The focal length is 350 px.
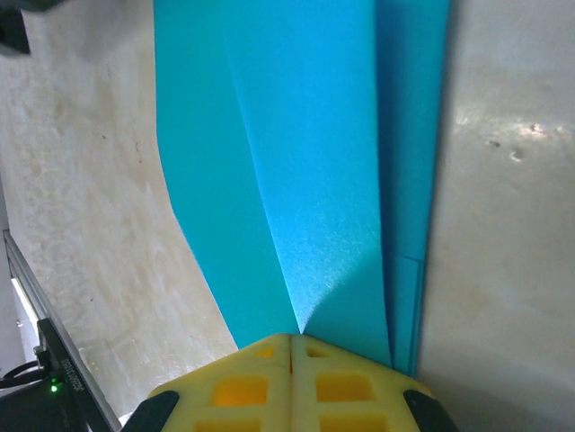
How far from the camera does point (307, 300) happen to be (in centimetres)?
8.4

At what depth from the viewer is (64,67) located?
0.191 m

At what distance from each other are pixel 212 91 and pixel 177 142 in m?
0.028

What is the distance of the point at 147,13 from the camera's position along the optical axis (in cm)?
12.0

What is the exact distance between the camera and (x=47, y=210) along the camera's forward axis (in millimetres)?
283

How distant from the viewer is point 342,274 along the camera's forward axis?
7.5cm

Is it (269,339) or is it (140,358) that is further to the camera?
(140,358)

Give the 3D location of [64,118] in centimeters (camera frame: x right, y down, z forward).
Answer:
(-13.2, -6.0, 20.7)

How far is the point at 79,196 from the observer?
0.213 meters

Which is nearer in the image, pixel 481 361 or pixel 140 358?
pixel 481 361

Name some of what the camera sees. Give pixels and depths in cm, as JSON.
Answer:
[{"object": "teal sheet", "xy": [305, 162], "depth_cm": 7.6}]

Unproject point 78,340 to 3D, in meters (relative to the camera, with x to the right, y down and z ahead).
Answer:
(-0.170, 0.098, 0.285)

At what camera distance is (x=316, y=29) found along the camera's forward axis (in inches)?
2.63

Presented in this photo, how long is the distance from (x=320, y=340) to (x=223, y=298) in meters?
0.042

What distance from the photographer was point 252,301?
0.338ft

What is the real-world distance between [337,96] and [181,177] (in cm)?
7.0

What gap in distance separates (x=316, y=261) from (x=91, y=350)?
0.254 m

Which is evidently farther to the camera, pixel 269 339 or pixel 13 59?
pixel 13 59
